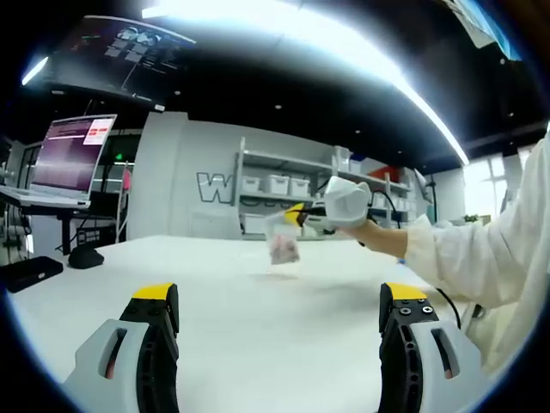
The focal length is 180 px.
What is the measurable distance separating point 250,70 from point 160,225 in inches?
111.12

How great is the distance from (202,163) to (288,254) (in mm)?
3196

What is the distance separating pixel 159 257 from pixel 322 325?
492 millimetres

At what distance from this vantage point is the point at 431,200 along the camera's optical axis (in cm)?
166.2

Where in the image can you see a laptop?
(73, 159)

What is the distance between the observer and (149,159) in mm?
2564

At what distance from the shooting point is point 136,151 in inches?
106.26

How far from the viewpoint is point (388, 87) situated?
2058 millimetres

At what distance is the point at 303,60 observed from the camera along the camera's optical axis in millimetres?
1884

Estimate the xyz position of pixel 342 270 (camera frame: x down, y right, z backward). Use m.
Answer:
(0.181, 0.183, -0.475)

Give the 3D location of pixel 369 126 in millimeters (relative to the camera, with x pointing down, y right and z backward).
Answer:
(-1721, 1969, -3277)

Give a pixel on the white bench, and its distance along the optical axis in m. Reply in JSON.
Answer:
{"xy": [258, 344], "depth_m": 0.146}

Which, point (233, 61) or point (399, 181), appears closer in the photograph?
point (233, 61)

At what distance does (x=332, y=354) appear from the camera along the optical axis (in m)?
0.126

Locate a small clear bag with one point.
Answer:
(282, 243)

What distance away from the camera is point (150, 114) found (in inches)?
101.57

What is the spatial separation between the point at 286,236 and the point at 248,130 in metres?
3.581

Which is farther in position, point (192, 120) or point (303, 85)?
point (192, 120)

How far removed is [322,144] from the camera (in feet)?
13.929

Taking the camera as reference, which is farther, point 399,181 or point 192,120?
point 399,181
